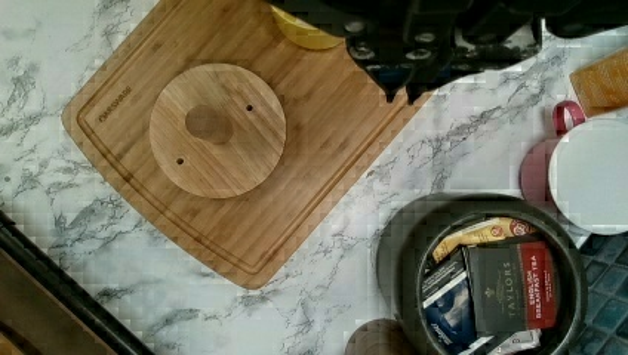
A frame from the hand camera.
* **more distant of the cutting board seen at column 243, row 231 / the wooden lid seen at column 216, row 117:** the cutting board
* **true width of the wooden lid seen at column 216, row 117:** 14.1 centimetres
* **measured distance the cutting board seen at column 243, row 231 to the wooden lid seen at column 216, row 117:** 14.3 centimetres
